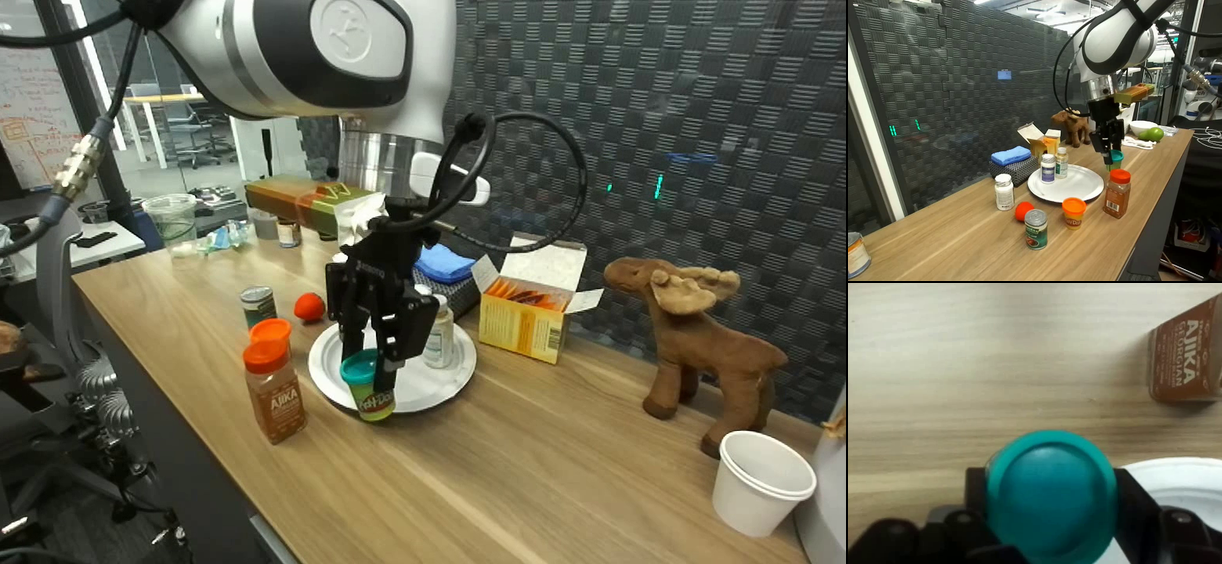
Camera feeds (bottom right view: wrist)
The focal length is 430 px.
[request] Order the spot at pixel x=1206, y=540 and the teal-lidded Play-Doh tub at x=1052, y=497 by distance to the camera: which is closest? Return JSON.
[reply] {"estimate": "spot at pixel x=1206, y=540"}
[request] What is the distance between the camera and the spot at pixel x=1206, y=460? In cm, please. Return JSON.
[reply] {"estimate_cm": 23.8}
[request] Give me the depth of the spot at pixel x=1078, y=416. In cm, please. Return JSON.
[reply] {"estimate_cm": 26.0}
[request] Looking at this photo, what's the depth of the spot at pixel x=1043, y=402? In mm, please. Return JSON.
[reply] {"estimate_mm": 258}
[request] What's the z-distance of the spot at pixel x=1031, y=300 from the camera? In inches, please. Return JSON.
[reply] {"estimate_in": 10.1}
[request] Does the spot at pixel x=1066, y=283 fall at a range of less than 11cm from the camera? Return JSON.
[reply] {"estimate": false}
